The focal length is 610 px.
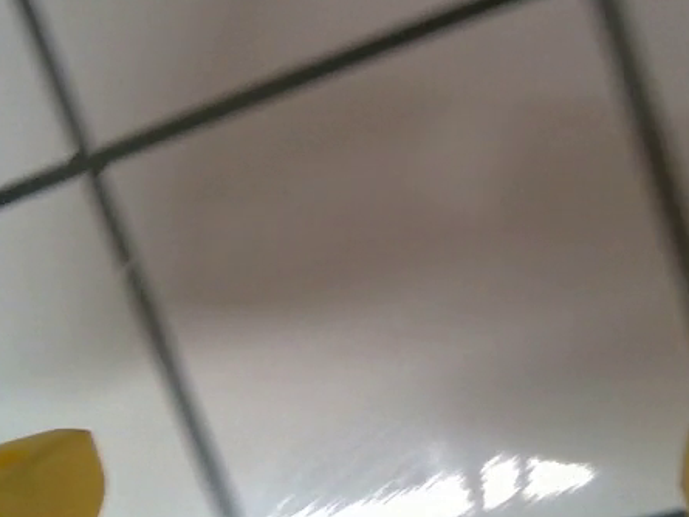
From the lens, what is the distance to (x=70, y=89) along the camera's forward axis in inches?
4.72

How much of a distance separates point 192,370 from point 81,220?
3.7 cm

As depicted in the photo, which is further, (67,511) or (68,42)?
(68,42)

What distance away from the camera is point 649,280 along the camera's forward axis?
105 millimetres

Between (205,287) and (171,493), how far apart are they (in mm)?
46

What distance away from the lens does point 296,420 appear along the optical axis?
12.3cm

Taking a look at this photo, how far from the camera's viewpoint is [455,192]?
10.9cm

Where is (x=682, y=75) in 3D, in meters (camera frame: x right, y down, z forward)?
(0.057, -0.031, 0.098)

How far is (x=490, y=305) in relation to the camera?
0.11 metres

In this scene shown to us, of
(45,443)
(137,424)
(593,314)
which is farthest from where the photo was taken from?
(137,424)

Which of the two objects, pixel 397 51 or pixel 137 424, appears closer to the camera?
pixel 397 51

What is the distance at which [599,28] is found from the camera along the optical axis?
99 mm

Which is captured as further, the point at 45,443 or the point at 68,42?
the point at 68,42

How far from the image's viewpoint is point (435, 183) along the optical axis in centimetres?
11.0

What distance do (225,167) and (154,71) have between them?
2.3cm

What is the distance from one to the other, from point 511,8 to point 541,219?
1.45 inches

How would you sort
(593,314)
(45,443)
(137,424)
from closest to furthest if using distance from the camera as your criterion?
(45,443)
(593,314)
(137,424)

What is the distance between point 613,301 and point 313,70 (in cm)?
6.8

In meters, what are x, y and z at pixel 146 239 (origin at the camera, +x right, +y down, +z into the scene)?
(-0.039, -0.004, 0.122)

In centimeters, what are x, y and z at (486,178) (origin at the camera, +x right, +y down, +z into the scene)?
(2.5, -1.4, 10.8)

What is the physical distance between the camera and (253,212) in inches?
4.61

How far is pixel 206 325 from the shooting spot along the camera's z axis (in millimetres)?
123

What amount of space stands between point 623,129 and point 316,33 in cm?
5.6
